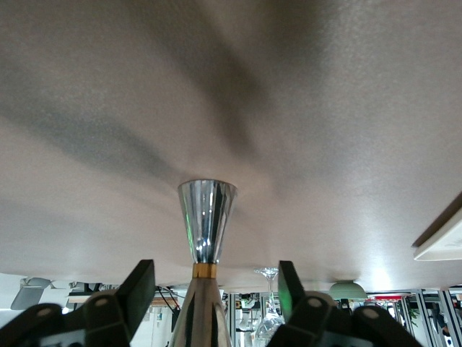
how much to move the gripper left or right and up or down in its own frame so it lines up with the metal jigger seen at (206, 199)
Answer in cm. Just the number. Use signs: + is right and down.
[-0.6, -4.8]
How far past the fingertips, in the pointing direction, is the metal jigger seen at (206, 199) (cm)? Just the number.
0.8
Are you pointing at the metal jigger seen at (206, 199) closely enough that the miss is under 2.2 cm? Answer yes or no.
No.
